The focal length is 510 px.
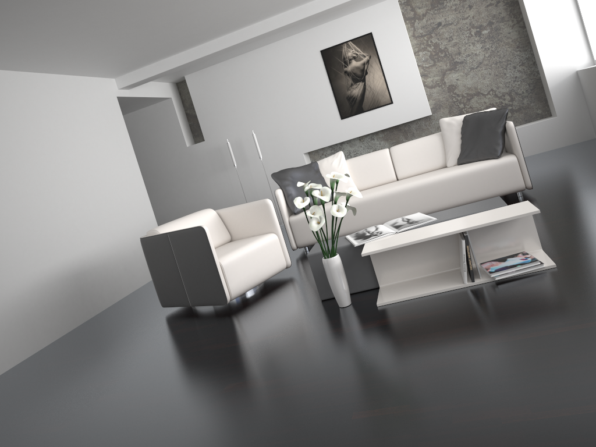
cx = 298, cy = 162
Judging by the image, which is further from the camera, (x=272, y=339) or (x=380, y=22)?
(x=380, y=22)

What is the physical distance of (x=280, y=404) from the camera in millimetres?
2127

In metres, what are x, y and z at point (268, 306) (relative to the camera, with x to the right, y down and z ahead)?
(-0.20, 1.00, 3.56)

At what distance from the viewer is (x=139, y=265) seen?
19.4 ft

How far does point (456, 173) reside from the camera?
452cm

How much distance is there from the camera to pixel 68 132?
5.41 meters

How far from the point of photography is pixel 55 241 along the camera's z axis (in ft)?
15.8

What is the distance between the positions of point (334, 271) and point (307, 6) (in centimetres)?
363

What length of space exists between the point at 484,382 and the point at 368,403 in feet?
1.42

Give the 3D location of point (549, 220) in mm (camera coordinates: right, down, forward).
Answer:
(1731, 405, 3524)

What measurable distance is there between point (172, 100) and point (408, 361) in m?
6.34

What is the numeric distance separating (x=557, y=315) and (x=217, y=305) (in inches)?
100

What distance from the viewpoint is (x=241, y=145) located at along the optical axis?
24.8ft

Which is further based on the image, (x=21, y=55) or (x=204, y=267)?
(x=21, y=55)

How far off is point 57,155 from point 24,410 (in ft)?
9.08

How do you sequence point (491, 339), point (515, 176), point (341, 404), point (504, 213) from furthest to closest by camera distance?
point (515, 176), point (504, 213), point (491, 339), point (341, 404)

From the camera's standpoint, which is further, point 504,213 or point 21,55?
point 21,55

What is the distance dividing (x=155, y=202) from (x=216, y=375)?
5719mm

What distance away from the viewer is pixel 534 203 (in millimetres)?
4123

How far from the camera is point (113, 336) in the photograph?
403 centimetres

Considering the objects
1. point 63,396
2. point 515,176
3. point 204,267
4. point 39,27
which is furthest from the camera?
point 515,176

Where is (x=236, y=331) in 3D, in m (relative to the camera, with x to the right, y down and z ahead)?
(-0.39, 1.07, 3.24)

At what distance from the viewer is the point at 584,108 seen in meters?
6.35
